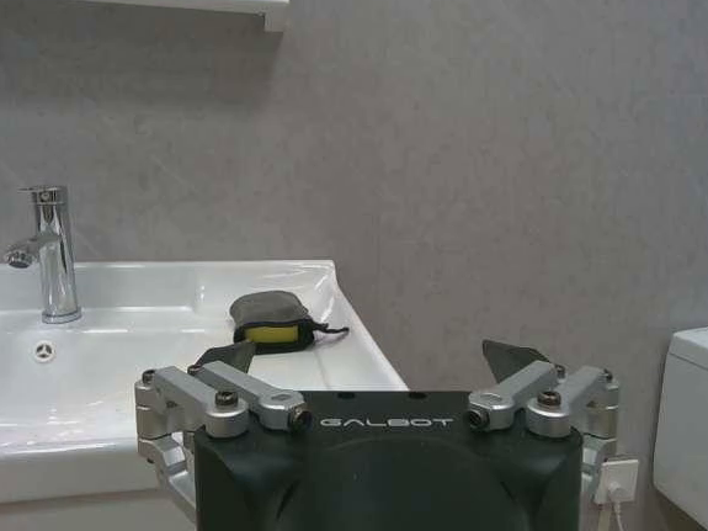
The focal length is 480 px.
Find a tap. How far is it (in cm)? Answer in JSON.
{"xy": [49, 247], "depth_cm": 65.7}
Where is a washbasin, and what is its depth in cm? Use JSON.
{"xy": [47, 425], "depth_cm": 61.1}
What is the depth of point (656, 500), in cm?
99.2
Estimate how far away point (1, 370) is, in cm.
62.7
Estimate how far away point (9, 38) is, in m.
0.691
